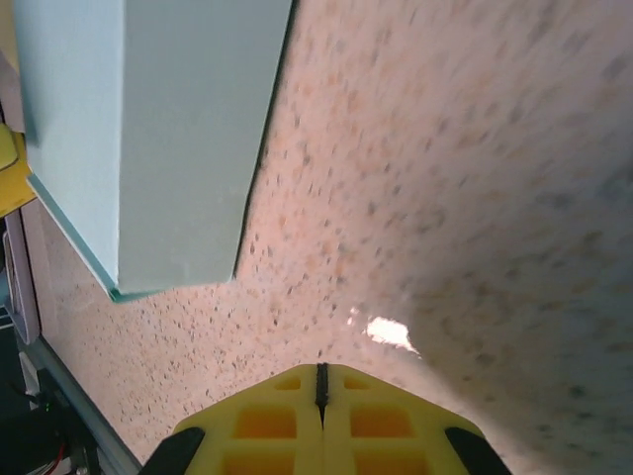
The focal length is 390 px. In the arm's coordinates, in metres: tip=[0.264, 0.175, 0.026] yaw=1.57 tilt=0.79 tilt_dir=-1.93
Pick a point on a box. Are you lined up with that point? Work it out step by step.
Box: pixel (149, 130)
Going straight down, the gripper lands at: (376, 353)
Error right in the image ≈ -0.049 m
Error up in the image ≈ 0.061 m
Image right, in the arm's axes = (cos(yaw), sin(yaw)) = (cos(1.57), sin(1.57)) = (0.001, 1.000)
Image up, in the arm's axes = (-sin(yaw), cos(yaw)) = (-1.000, 0.001)
Move = error right · image right + error up · image up = -0.049 · (0.001, 1.000) + 0.061 · (-1.000, 0.001) = (-0.061, -0.049) m
Target = tip + move = (0.264, 0.175) + (-0.061, -0.049) = (0.203, 0.126) m
Distance to move = √((-0.061)² + (-0.049)²) = 0.078 m
Lined up (within 0.02 m)? 0.078 ≥ 0.02, so no
